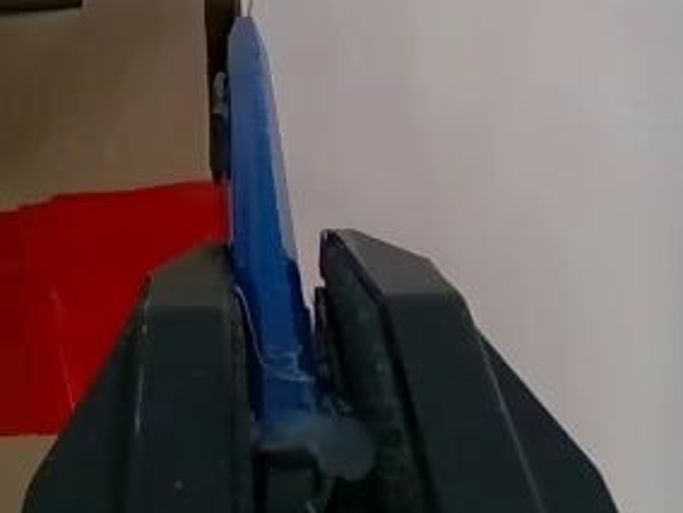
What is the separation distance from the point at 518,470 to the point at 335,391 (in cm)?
1.7

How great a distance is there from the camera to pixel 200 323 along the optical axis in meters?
0.072

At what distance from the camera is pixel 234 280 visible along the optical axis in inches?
3.27

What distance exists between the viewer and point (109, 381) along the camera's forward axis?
0.068 m

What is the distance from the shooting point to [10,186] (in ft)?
0.544

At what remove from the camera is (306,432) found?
0.225 ft

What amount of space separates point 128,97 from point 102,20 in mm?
20

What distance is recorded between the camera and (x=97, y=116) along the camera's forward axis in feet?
0.562

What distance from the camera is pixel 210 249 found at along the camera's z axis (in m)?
0.090

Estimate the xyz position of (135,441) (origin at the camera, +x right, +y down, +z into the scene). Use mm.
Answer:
(-14, 12, 63)

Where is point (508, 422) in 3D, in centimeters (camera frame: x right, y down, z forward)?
(1.1, 1.2, 6.9)

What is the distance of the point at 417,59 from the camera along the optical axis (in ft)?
0.892

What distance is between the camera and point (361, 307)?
79 millimetres

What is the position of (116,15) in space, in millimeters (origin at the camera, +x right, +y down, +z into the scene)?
(-45, -47, 181)
